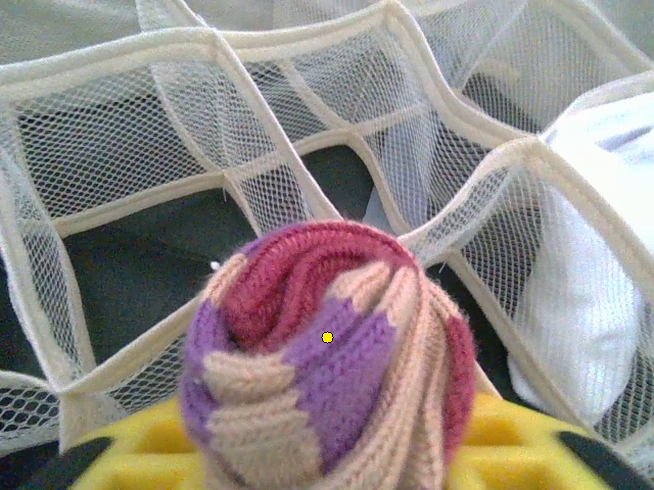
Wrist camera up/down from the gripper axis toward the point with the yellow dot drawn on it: Up
